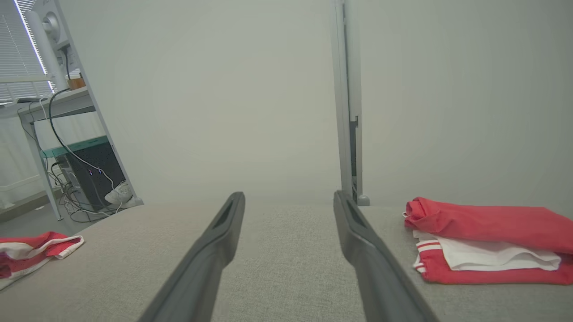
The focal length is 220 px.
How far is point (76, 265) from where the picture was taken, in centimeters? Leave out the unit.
36.9

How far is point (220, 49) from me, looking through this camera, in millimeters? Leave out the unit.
657

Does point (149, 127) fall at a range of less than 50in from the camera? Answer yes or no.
Yes.

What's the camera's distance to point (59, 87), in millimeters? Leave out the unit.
970

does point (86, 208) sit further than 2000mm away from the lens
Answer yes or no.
No.

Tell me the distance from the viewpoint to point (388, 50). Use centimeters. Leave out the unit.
54.8

